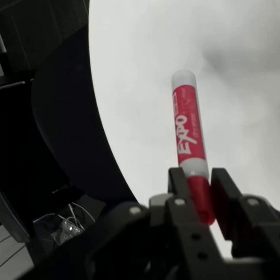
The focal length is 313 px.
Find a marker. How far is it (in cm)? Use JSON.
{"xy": [188, 121], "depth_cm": 19.5}
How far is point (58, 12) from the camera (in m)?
1.221
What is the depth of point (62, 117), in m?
0.828
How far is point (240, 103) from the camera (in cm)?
31.4
